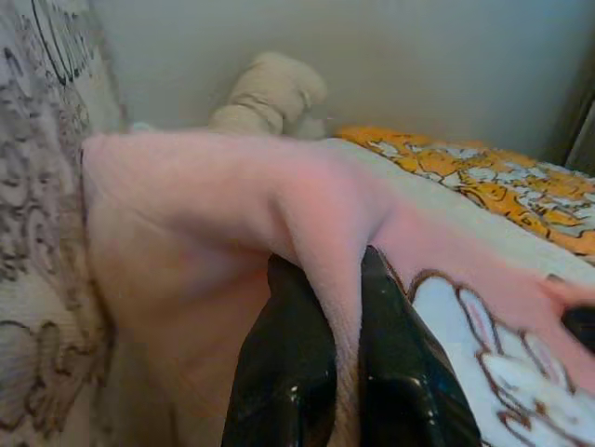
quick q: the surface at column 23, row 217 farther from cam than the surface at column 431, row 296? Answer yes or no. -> yes
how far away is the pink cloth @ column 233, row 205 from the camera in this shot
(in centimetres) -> approx. 10.1 cm
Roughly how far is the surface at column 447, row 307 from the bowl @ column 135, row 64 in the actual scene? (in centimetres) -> I can't answer that: there isn't a bowl in the photo.
